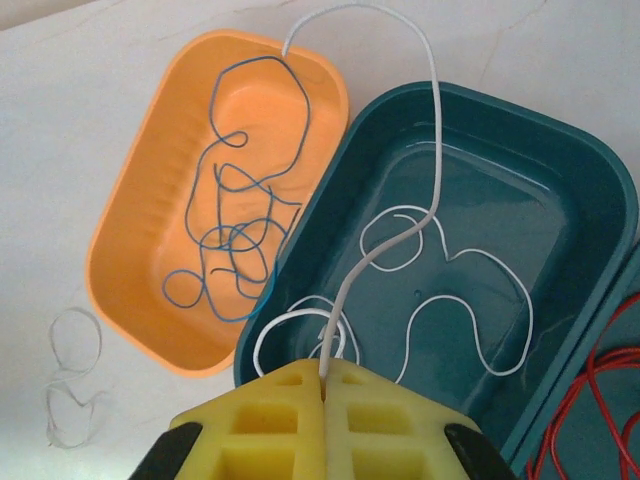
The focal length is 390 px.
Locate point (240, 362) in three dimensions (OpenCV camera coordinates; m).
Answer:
(-0.050, 0.079, 0.253)

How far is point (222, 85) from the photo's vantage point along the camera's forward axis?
0.342m

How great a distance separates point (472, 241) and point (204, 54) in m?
0.250

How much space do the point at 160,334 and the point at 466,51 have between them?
321 mm

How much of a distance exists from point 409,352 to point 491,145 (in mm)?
154

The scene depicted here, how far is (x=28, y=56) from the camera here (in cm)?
47.1

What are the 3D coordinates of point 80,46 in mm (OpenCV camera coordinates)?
(-270, -220, 442)

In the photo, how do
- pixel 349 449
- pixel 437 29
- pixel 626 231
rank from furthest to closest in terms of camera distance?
1. pixel 437 29
2. pixel 626 231
3. pixel 349 449

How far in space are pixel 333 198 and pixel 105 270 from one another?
203mm

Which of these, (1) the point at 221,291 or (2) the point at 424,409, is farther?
(1) the point at 221,291

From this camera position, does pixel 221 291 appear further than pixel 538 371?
Yes

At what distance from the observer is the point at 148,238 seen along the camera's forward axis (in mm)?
352

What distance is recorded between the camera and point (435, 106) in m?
0.238

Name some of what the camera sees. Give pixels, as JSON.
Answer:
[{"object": "held white cable", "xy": [438, 131]}]

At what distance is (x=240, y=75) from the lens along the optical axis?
335mm

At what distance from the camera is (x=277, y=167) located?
33.4 centimetres

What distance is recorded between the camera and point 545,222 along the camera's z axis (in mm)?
259

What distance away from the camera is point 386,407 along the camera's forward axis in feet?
0.236
